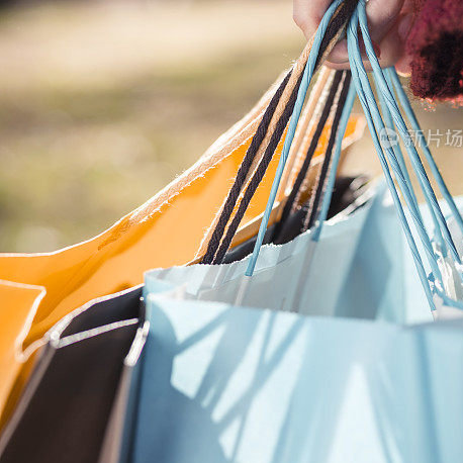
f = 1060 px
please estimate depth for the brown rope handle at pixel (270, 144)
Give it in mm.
540
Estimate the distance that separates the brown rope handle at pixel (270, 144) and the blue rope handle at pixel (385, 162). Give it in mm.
60
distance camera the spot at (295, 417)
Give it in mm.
474
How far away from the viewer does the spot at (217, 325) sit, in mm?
481
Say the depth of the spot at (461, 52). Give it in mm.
579
